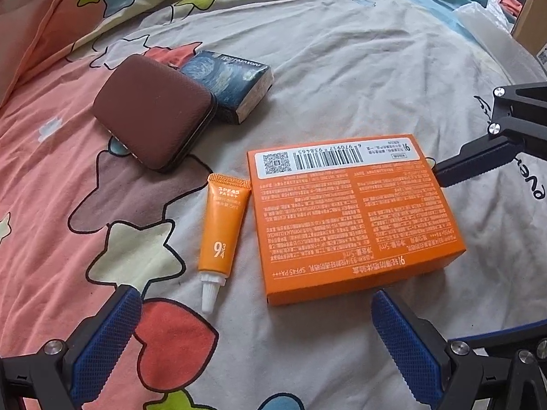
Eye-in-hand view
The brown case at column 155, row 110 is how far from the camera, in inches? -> about 6.3 inches
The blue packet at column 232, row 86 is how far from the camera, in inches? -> about 6.5 inches
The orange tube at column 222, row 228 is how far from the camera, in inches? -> about 5.3 inches
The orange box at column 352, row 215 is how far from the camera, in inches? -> about 4.8 inches
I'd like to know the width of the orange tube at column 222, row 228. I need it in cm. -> about 1.8 centimetres
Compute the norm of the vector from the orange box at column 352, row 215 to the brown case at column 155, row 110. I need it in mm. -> about 131 millimetres
